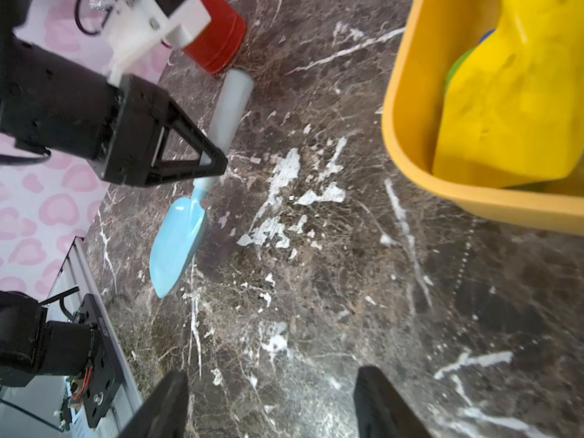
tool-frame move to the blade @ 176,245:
left by 3.5 inches; down by 3.1 inches; forward by 7.8 inches
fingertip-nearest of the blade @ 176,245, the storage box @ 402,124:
storage box
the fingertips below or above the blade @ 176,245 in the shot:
below
